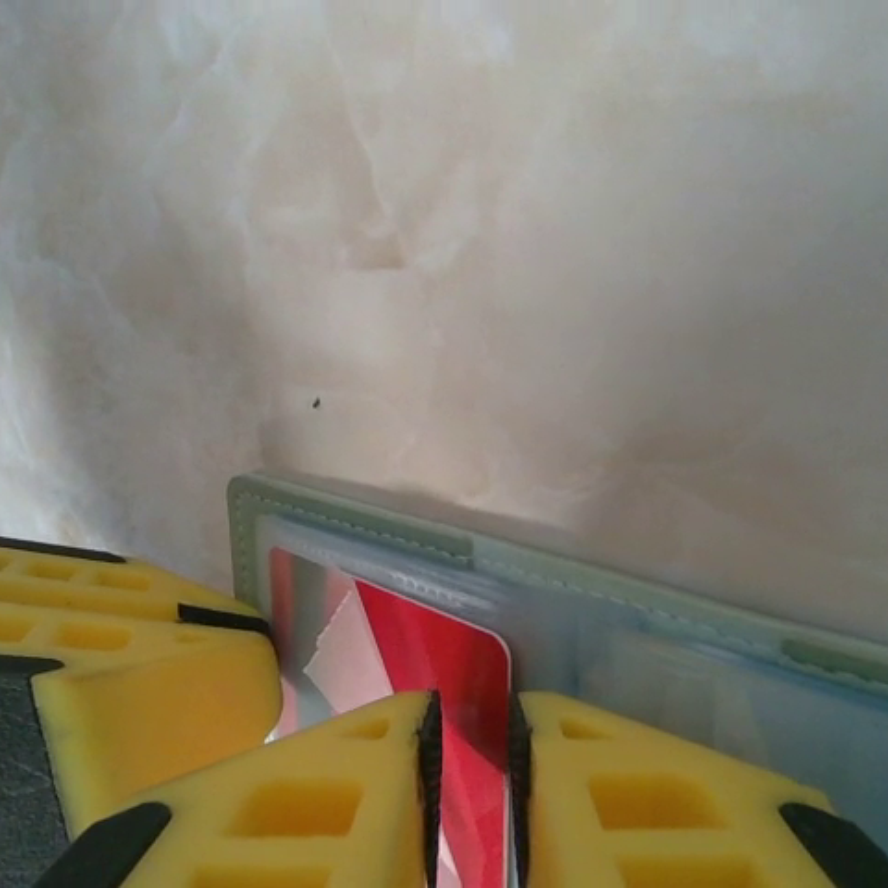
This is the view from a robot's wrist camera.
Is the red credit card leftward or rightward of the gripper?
left
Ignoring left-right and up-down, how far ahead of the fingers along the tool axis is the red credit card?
approximately 1 in
